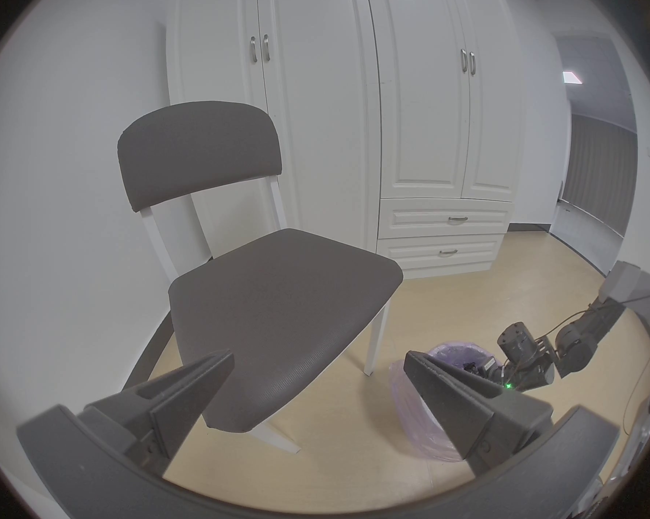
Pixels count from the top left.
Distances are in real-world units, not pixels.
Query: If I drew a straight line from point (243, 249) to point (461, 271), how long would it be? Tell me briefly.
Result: Best guess: 112.9 centimeters.
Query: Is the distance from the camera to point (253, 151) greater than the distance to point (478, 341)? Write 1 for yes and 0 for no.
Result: 0
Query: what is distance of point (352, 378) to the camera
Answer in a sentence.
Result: The depth is 56.0 centimeters.
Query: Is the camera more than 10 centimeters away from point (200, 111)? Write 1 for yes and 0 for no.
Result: 1
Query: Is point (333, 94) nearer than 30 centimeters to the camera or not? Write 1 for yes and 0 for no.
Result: 0
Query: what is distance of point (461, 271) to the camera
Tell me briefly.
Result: Somewhere near 96.6 centimeters.
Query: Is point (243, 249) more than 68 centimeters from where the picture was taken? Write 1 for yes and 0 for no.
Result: 0
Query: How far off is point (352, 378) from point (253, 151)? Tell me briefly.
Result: About 73.2 centimeters.
